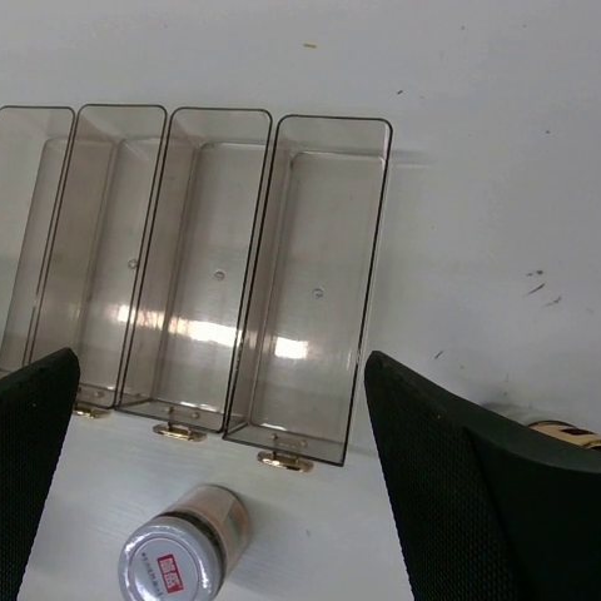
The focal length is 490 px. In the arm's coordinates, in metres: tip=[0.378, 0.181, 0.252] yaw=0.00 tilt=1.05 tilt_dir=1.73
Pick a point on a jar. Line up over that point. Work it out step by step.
Jar: pixel (179, 557)
Where the gripper would land: (318, 370)
Offset right in the image ≈ -0.071 m
Offset up in the image ≈ -0.110 m
Image right, in the arm's axes = (cos(yaw), sin(yaw)) = (cos(0.00), sin(0.00)) = (1.000, 0.000)
Image up, in the arm's axes = (-sin(yaw), cos(yaw)) = (0.000, 1.000)
Move = offset right × image right + offset up × image up = -0.071 × (1.000, 0.000) + (-0.110) × (0.000, 1.000) = (-0.071, -0.110) m
Goal = tip + move = (0.378, 0.181) + (-0.071, -0.110) = (0.307, 0.071) m
Distance to move = √((-0.071)² + (-0.110)²) = 0.131 m
Lined up before moving (within 0.02 m)? 0.131 ≥ 0.02, so no
